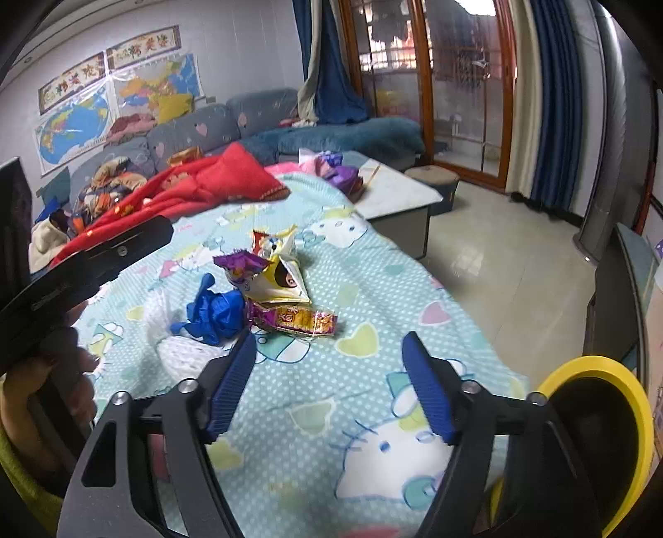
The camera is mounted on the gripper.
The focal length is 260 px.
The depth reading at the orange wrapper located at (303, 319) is 21.6 centimetres.
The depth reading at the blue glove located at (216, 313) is 21.0 centimetres.
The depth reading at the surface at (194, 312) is 20.8 centimetres.
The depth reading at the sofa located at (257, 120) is 233.9 centimetres.
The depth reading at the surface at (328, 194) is 43.1 centimetres.
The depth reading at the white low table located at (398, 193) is 75.2 centimetres.
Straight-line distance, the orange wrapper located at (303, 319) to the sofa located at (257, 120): 281.7 centimetres.
